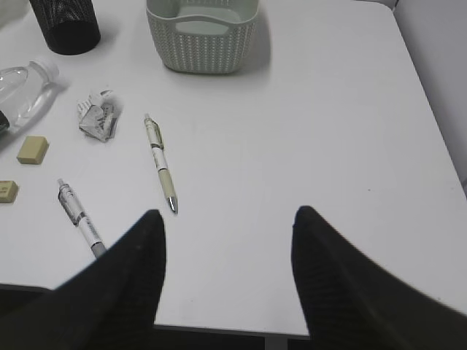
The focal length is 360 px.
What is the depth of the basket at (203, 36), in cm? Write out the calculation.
True size ≈ 13.0 cm
Edge pixels: (152, 37), (252, 37)
Size in pixels = 252 - 152 = 100 px
Distance from the camera = focal length * true size / size in pixels = 360 * 13.0 / 100 = 46.8 cm
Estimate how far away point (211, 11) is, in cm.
60.5
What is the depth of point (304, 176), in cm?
41.9
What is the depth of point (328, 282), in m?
0.087
